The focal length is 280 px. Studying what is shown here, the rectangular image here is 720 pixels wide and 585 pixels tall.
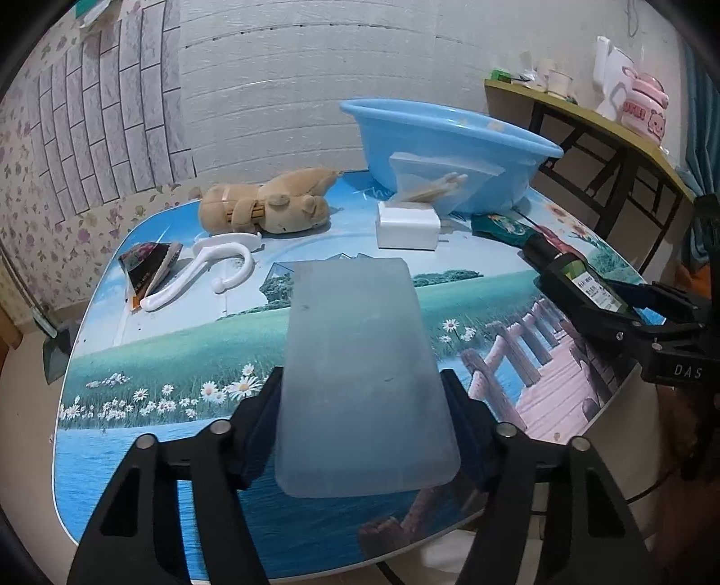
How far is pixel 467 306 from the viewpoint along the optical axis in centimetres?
16.5

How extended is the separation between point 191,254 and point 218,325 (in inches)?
3.75

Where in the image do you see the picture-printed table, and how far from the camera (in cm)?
[179,351], 13.3 cm

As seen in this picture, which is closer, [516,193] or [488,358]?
[488,358]

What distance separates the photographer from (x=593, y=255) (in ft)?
0.757

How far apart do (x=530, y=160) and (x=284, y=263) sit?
0.750 feet

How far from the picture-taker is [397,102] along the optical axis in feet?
1.048

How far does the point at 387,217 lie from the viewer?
19.0 cm

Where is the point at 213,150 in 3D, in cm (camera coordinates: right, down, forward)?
(-40.9, -41.5, 59.9)

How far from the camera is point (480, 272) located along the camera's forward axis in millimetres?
191

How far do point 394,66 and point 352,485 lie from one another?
85.2 cm

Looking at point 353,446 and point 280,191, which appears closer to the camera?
point 353,446

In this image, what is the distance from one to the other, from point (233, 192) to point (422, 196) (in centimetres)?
14.6

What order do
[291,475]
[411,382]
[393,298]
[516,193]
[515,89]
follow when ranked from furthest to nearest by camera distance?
[515,89]
[516,193]
[393,298]
[411,382]
[291,475]

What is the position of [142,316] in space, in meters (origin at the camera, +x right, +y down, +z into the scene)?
(-0.155, 0.011, 0.150)

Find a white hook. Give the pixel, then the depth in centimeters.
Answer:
(185, 276), 16.5 centimeters

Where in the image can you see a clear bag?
(431, 179)

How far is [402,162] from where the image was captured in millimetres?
170

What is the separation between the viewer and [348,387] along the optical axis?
10.0 centimetres

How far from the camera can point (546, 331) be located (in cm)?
15.1

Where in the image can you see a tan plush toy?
[269, 202]
